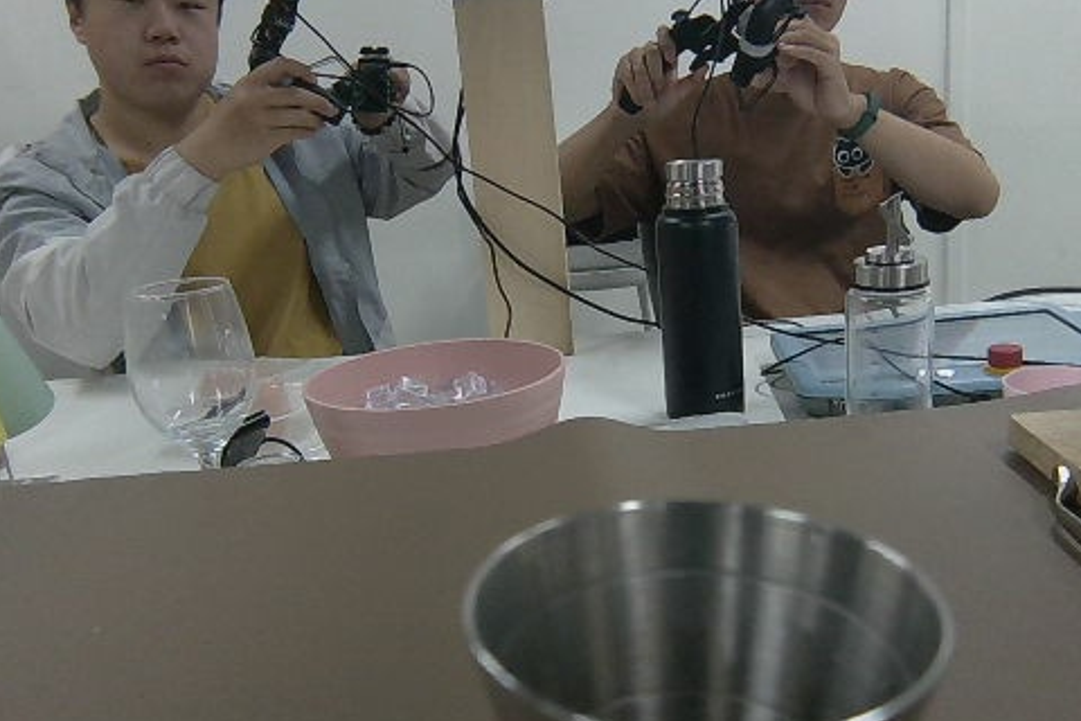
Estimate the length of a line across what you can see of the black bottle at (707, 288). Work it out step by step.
Real size ≈ 6.7 cm
Edges: (657, 290), (736, 287)
Size in pixels = √((736 - 657)² + (290 - 287)²) = 79 px
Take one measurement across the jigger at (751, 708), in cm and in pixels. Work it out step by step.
Real size ≈ 6.6 cm
Edges: (496, 708), (917, 708)
Size in pixels = 917 - 496 = 421 px
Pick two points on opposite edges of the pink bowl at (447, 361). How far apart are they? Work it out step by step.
Real size ≈ 17.7 cm
Edges: (308, 406), (561, 384)
Size in pixels = √((561 - 308)² + (406 - 384)²) = 254 px
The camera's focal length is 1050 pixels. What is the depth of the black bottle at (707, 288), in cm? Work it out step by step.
Depth = focal length × real size / size in pixels = 1050 × 6.7 / 79 = 89.1 cm
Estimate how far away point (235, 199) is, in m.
1.377
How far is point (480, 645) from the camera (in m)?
0.186
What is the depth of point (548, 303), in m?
1.167
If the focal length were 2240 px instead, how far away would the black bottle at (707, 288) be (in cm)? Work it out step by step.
Depth = focal length × real size / size in pixels = 2240 × 6.7 / 79 = 190.0 cm
